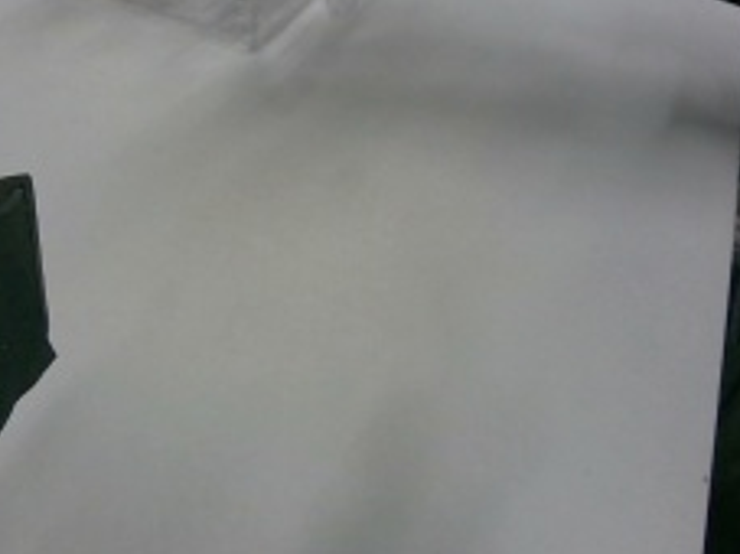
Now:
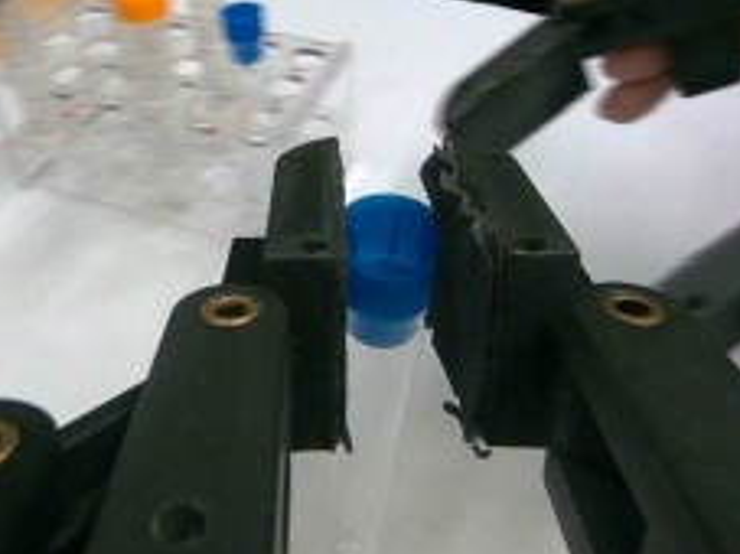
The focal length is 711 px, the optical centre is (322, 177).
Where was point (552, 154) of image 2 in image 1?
[484, 16]
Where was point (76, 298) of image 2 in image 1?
[71, 50]
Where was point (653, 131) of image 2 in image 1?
[570, 13]
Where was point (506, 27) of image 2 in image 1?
out of view
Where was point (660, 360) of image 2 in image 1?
on the gripper
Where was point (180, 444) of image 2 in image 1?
on the gripper
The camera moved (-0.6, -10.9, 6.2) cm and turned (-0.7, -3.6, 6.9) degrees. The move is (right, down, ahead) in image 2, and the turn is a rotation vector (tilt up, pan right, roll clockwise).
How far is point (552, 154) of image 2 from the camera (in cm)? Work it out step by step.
In image 1: (484, 16)
Lens distortion: small
With the camera's turn undone = (484, 16) rotated by (0.7, 3.6, -6.9) degrees = (511, -17)
Parallax in y = -17 - 154 = -171 px
Pixels from centre = -17 - 177 = -194 px
Depth = (focal length × move down - pixels from centre × move ahead) / parallax = (711 × (-10.9) - (-194) × 6.2) / (-171) = (-7749.9 - (-1202.8)) / (-171) = -6547.1 / (-171) = 38.3 cm
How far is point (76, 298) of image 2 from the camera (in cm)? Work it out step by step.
In image 1: (71, 50)
Lens distortion: small
With the camera's turn undone = (71, 50) rotated by (0.7, 3.6, -6.9) degrees = (106, 72)
Parallax in y = 72 - 298 = -226 px
Pixels from centre = 72 - 177 = -105 px
Depth = (focal length × move down - pixels from centre × move ahead) / parallax = (711 × (-10.9) - (-105) × 6.2) / (-226) = (-7749.9 - (-651)) / (-226) = -7098.9 / (-226) = 31.4 cm
